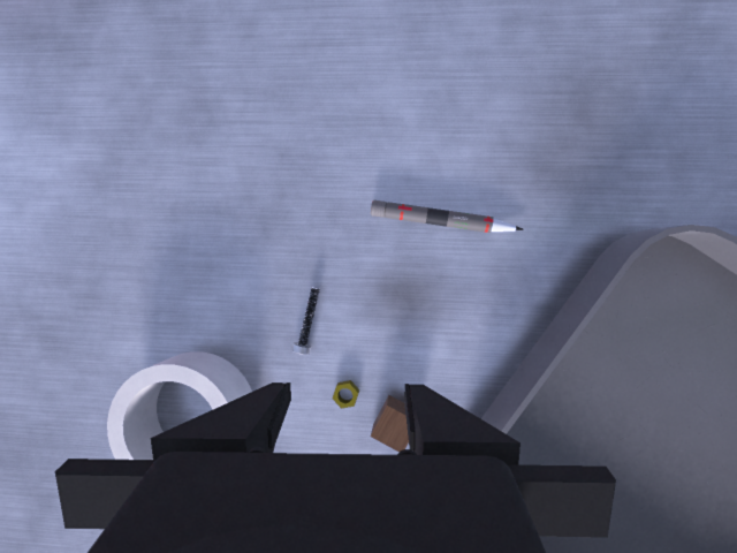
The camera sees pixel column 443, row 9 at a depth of 15 in.
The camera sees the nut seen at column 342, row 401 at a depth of 15 in.
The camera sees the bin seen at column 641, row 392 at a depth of 15 in.
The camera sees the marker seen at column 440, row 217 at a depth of 15 in.
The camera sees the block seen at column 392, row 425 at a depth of 14 in.
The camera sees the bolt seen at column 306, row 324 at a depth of 15 in.
